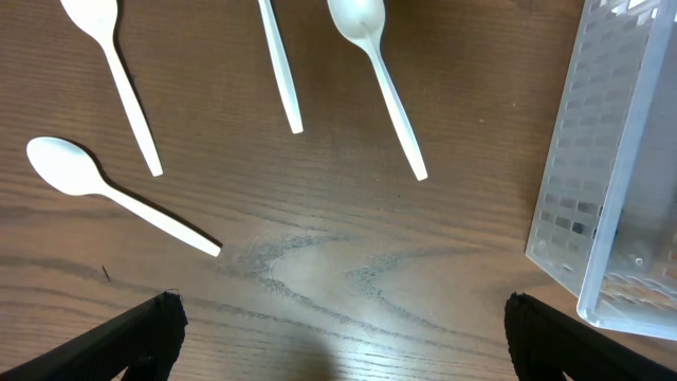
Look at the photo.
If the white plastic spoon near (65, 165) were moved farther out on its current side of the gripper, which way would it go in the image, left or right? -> left
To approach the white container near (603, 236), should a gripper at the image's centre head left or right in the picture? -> right
